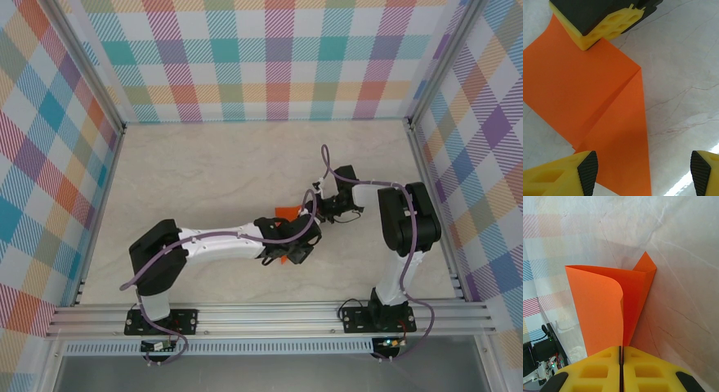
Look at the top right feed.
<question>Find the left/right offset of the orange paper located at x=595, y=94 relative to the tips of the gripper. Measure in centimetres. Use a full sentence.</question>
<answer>Compared with the fingertips, the orange paper located at x=595, y=94 sits off to the side by 4.3 centimetres to the left.</answer>
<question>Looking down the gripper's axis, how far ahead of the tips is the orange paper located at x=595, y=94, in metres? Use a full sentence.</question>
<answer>Counting only the direction the gripper points, the orange paper located at x=595, y=94 is ahead of the jaw tips by 0.066 metres.</answer>
